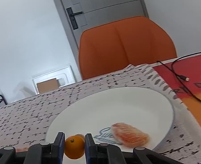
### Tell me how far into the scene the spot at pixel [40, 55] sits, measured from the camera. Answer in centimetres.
171.8 cm.

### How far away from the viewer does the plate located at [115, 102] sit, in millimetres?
Roughly 326 mm.

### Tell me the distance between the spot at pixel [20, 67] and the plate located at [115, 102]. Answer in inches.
roughly 67.2 in

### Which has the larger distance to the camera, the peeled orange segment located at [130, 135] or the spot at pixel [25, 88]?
My answer is the spot at pixel [25, 88].

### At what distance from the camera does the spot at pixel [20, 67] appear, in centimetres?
The camera is 174.2 cm from the spot at pixel [20, 67].

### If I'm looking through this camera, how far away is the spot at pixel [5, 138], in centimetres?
About 33.0 cm.

